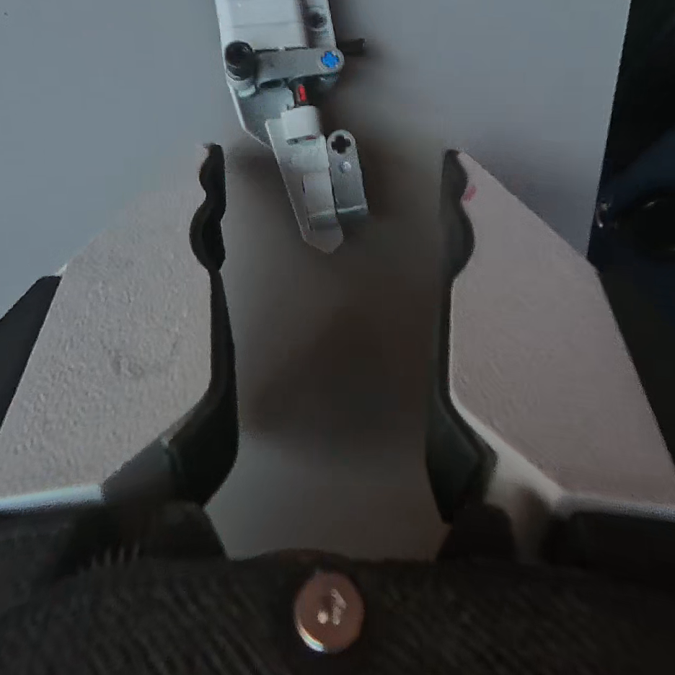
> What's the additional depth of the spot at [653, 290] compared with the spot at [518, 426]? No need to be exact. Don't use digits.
seventeen centimetres
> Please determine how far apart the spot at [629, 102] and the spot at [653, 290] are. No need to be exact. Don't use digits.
fifteen centimetres
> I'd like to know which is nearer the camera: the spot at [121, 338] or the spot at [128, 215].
the spot at [121, 338]
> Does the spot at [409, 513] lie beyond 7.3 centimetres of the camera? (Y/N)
Y
